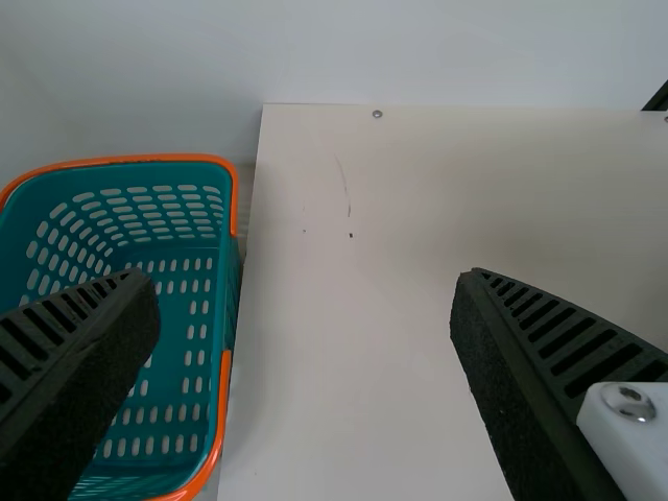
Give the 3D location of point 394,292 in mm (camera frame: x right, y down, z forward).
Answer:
(69, 56, 469)

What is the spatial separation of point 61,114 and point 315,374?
554 millimetres

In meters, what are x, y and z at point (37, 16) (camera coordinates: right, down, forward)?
(-0.356, -0.273, 0.485)

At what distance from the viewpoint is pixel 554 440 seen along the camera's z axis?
0.064 metres

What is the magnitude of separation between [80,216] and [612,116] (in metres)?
0.758

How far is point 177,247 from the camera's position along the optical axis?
606 mm

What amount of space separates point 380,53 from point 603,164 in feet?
1.124

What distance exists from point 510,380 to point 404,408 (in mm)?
363

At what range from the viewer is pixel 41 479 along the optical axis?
0.068 metres

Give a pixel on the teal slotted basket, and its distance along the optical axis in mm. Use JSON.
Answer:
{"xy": [125, 161], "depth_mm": 469}

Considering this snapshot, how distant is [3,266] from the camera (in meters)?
0.416

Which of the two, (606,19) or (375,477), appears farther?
(606,19)

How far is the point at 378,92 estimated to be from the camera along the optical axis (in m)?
0.581

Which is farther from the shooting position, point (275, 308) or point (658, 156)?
point (658, 156)

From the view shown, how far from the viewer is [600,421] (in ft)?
0.204

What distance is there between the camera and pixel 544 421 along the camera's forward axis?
0.223 feet

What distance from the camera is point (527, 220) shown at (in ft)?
1.689

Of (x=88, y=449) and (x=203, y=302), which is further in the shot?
(x=203, y=302)
